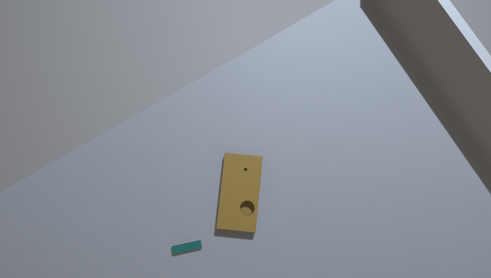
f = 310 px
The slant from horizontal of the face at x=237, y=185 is 0 deg.
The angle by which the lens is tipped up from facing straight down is 8 deg.
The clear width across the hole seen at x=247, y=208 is 3.1 centimeters.
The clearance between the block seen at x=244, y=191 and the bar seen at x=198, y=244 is 4.3 centimeters.
